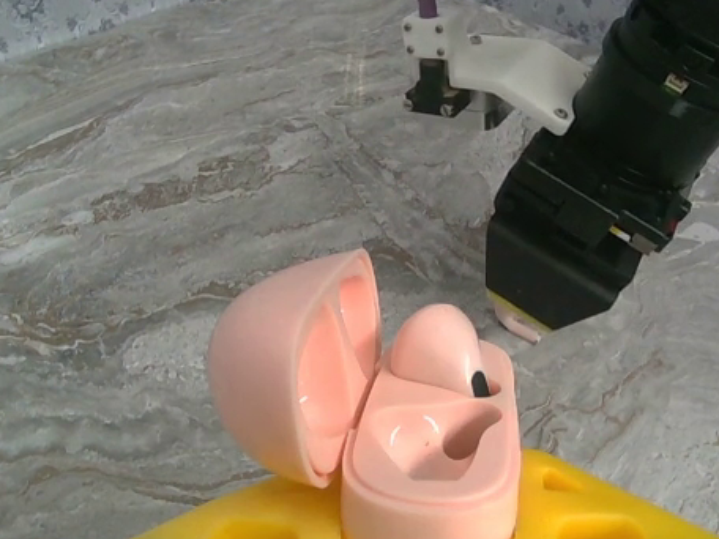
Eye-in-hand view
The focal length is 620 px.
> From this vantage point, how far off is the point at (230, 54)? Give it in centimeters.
53.4 cm.
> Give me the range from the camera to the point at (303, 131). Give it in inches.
18.2 in.
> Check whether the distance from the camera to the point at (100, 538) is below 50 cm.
Yes.
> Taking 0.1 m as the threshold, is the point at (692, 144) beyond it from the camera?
Yes.
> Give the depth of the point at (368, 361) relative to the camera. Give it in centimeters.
8.4 cm.
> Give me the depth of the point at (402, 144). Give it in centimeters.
46.0 cm.
